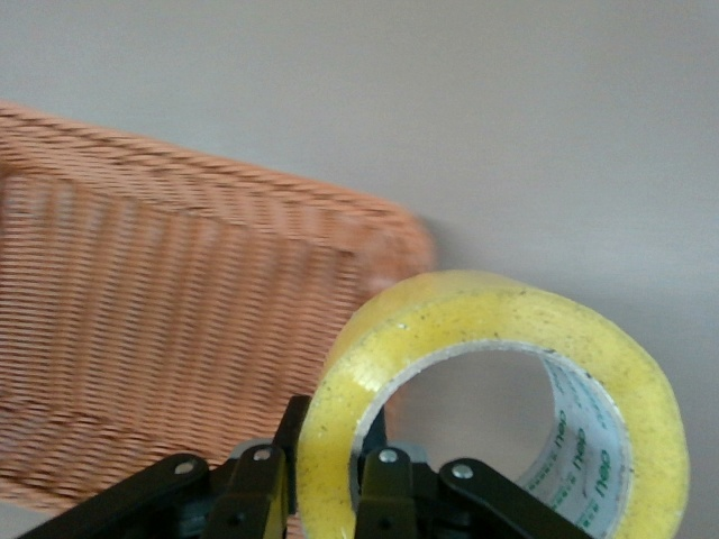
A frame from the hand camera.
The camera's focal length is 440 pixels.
**Which one is closer to the lens, the basket at x=169, y=316 or the surface at x=227, y=485, in this image?**
the surface at x=227, y=485

**At what distance from the camera does the surface at x=109, y=317 appear?**
12.6 inches

**Depth of the tape at x=493, y=316 from the viewer?**
4.6 inches

